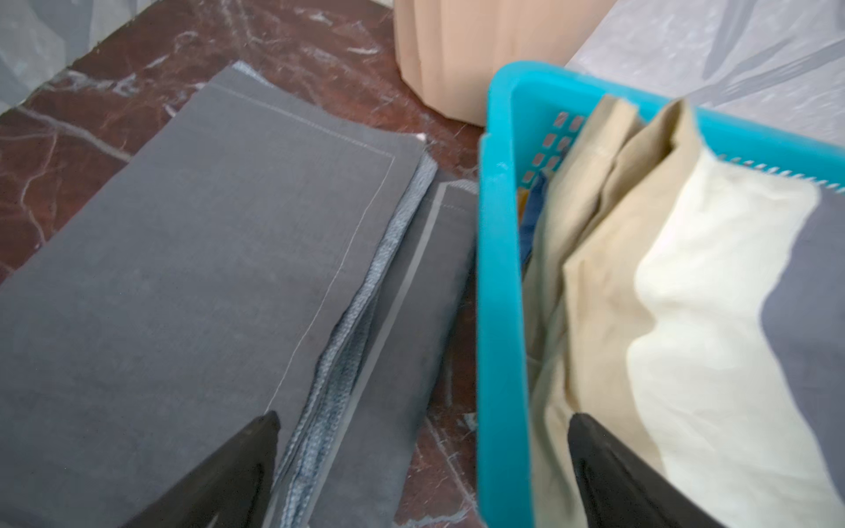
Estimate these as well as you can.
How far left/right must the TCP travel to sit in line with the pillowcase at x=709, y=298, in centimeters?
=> 16.0 centimeters right
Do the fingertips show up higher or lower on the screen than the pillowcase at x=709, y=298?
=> lower
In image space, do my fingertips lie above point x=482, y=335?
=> no
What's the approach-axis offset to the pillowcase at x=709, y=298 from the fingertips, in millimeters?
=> 75 millimeters
